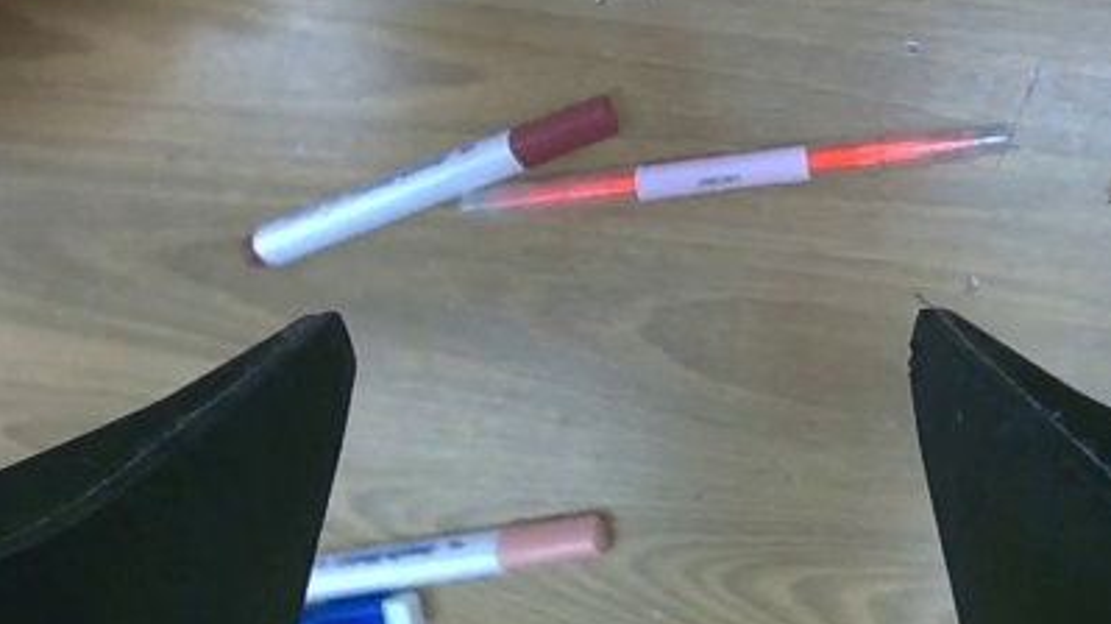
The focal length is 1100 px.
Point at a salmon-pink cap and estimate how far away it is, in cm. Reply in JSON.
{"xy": [580, 536], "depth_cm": 31.4}
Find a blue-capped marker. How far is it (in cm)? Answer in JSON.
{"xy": [357, 619], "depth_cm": 32.5}
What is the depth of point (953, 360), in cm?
12.6
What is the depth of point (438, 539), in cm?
33.2
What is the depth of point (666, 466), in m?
0.318
